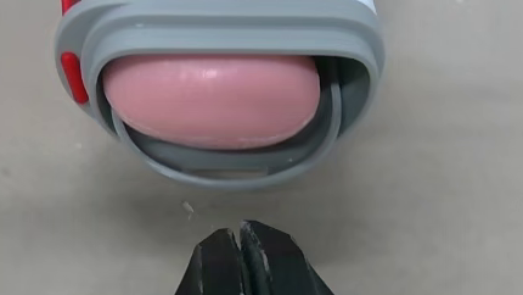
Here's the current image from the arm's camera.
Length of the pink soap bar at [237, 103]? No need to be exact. 4 centimeters
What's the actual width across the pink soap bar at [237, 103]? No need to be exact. 2 centimeters
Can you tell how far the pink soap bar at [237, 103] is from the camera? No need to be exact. 9 centimeters
